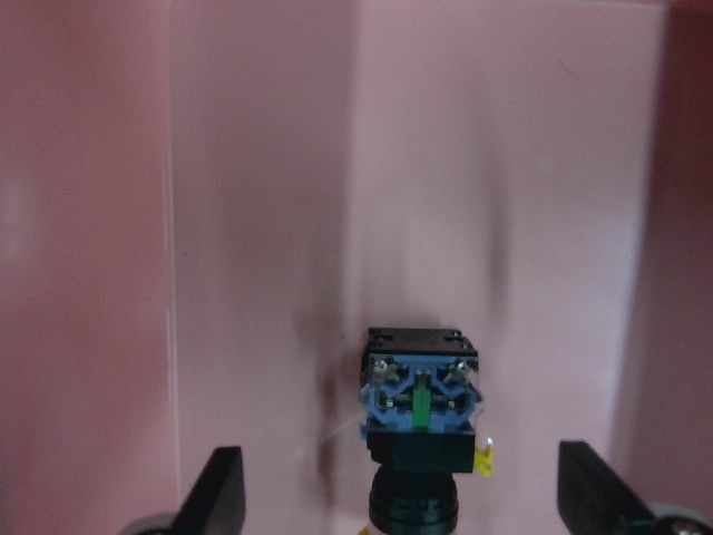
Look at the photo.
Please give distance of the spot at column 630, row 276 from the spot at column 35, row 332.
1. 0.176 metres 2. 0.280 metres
1.
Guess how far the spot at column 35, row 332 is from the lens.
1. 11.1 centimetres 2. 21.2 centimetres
1.
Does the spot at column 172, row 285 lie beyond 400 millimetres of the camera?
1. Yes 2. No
2.
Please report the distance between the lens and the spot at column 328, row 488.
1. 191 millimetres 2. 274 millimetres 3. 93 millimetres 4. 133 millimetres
1.
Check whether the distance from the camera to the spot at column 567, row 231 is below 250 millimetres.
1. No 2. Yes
2.
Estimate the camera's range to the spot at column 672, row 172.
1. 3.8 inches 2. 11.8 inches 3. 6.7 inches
3.
